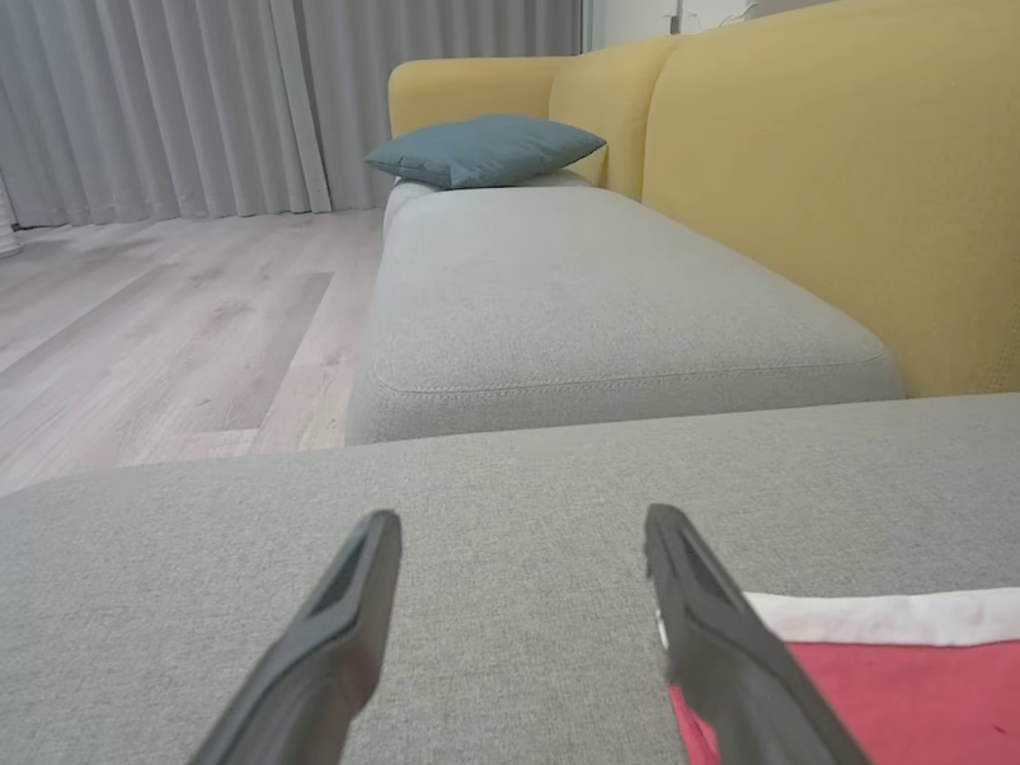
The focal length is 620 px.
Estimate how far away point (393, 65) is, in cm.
312.6
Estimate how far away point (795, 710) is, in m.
0.066
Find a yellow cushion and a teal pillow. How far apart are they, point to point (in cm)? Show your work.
Yellow cushion: pixel (1019, 164), depth: about 52.0 cm
Teal pillow: pixel (499, 149), depth: about 151.9 cm
Gap in the image plane: about 71.9 cm
Depth gap = 151.9 - 52.0 = 99.9 cm
Distance = sqrt(gap in the image plane^2 + depth gap^2) = sqrt(71.9^2 + 99.9^2) = 123.1 cm
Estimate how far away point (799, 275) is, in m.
0.849
